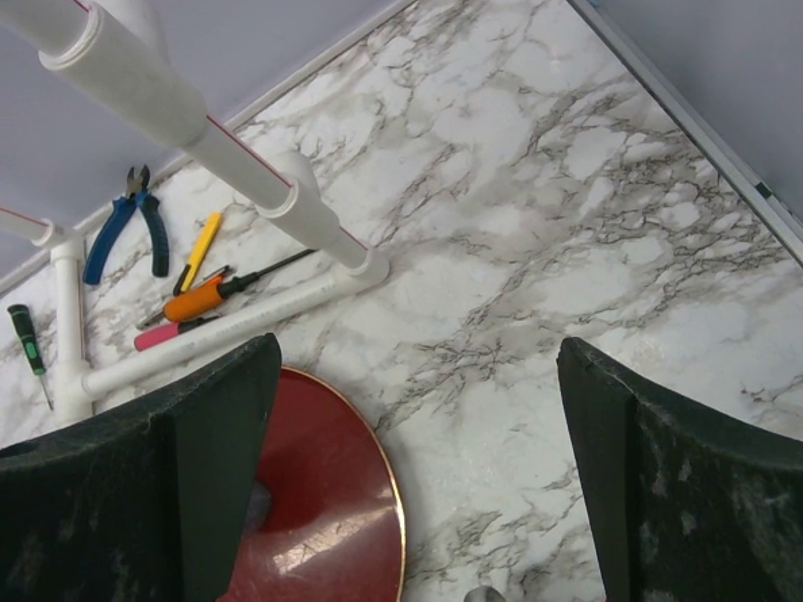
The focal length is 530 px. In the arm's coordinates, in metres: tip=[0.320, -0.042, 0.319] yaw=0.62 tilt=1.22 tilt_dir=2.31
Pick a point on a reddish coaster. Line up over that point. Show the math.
Reddish coaster: pixel (329, 544)
Spot straight below the gripper: (553, 420)
Gap right in the picture ≈ -0.197 m
Gap up in the picture ≈ -0.097 m
Picture right, in the arm's axes = (cos(yaw), sin(yaw)) = (cos(0.62), sin(0.62)) = (0.814, 0.581)
Picture up, in the arm's axes = (-sin(yaw), cos(yaw)) = (-0.581, 0.814)
Move = gap right × picture right + gap up × picture up = -0.197 × (0.814, 0.581) + (-0.097) × (-0.581, 0.814) = (-0.104, -0.193) m
Target = tip + move = (0.320, -0.042) + (-0.104, -0.193) = (0.216, -0.235) m
Length of the move = √((-0.104)² + (-0.193)²) = 0.219 m
Lined up to begin with (within 0.02 m)? 0.219 ≥ 0.02, so no
